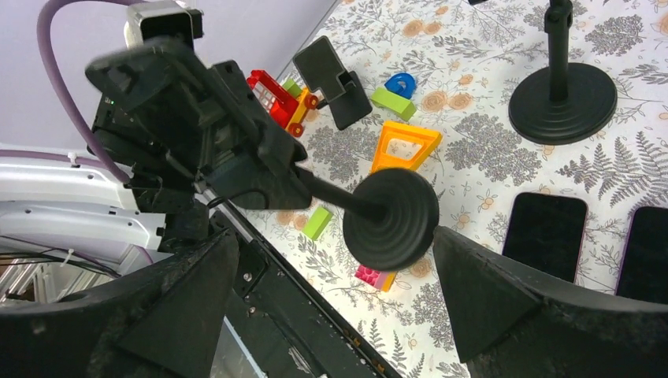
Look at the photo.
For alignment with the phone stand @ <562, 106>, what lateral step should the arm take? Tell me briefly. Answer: Looks like 26.9 cm to the right.
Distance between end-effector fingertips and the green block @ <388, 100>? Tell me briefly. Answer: approx 43.2 cm
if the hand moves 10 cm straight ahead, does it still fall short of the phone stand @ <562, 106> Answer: Yes
